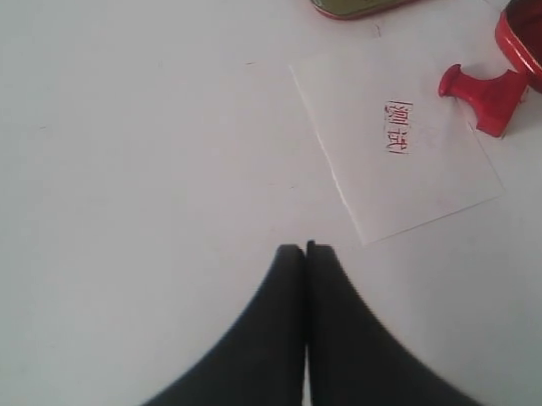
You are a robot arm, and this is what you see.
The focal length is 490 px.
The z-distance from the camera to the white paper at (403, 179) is 32.6 centimeters.
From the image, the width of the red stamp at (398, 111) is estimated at 1.7 centimeters.
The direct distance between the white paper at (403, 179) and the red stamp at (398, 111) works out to 5.1 centimeters.
